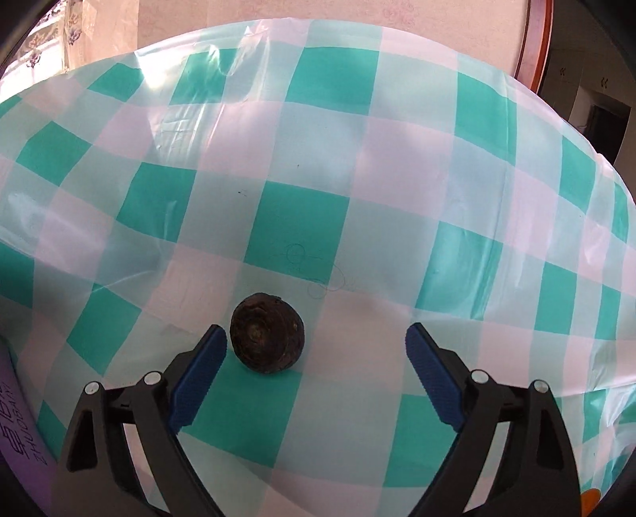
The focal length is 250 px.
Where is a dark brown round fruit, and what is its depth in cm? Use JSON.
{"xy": [266, 332], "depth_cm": 11.2}
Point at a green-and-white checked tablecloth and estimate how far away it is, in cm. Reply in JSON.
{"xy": [358, 167], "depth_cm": 14.2}
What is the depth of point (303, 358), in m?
0.130
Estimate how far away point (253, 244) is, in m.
0.156
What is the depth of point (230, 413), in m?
0.104
